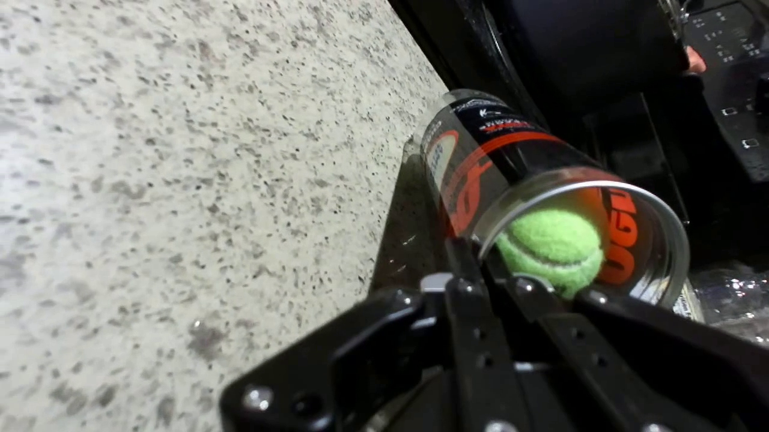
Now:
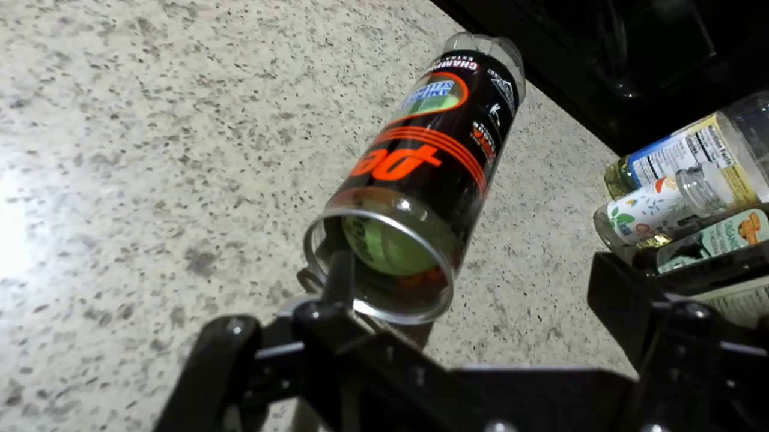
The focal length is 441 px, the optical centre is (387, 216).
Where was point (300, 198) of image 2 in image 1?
[320, 280]
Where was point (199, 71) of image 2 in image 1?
[248, 113]
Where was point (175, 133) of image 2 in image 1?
[210, 176]
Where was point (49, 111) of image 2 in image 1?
[79, 117]
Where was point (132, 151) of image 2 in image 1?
[160, 187]
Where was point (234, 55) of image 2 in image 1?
[284, 106]
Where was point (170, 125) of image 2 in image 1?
[207, 165]
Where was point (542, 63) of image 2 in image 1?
hidden
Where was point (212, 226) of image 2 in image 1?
[226, 296]
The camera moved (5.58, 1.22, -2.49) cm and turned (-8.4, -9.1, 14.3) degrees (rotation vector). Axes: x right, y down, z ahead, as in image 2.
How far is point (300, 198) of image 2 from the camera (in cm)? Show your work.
Same point in image 1: (320, 280)
Lens distortion: small
Corrected for the turn = (320, 280) rotated by (8.4, 9.1, -14.3) degrees = (400, 221)
Shift in x = 400 - 300 = 100 px
Pixels from centre = 400 - 387 = 13 px
Depth = (focal length × move right - pixels from centre × move ahead) / shift = (441 × 5.58 - 13 × (-2.49)) / 100 = (2460.78 - (-32.37)) / 100 = 2493.15 / 100 = 24.9 cm
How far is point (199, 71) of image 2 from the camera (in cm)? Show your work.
Same point in image 1: (248, 113)
Lens distortion: small
Corrected for the turn = (248, 113) rotated by (8.4, 9.1, -14.3) degrees = (289, 78)
Shift in x = 289 - 199 = 90 px
Pixels from centre = 289 - 387 = -98 px
Depth = (focal length × move right - pixels from centre × move ahead) / shift = (441 × 5.58 - (-98) × (-2.49)) / 90 = (2460.78 - 244.02) / 90 = 2216.76 / 90 = 24.6 cm
